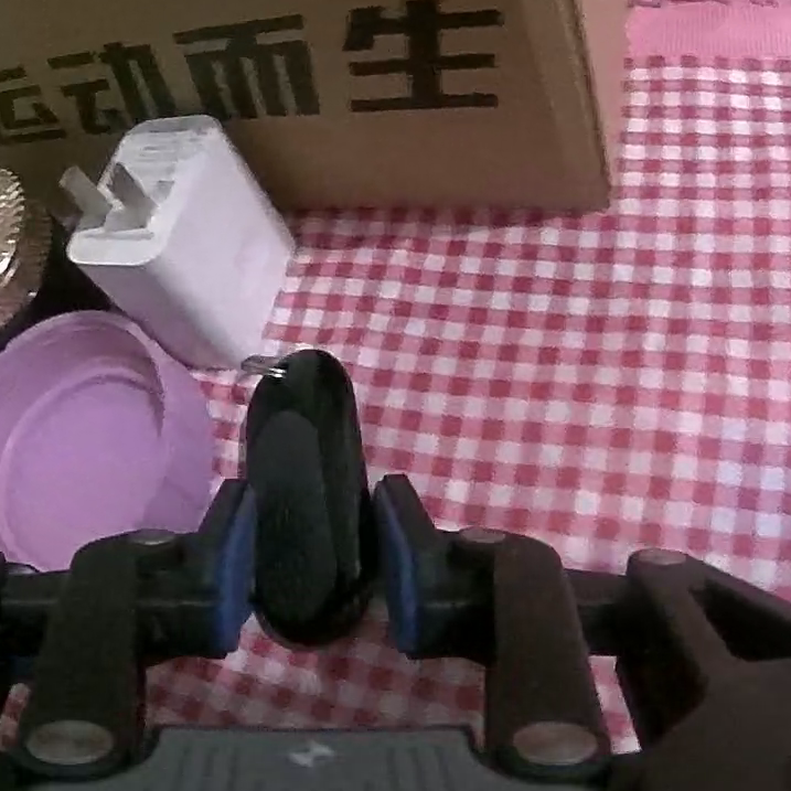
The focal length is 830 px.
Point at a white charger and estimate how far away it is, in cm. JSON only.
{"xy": [180, 233], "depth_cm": 17.6}
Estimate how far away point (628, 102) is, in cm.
20.2
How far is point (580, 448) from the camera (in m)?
0.16
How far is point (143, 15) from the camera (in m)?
0.17
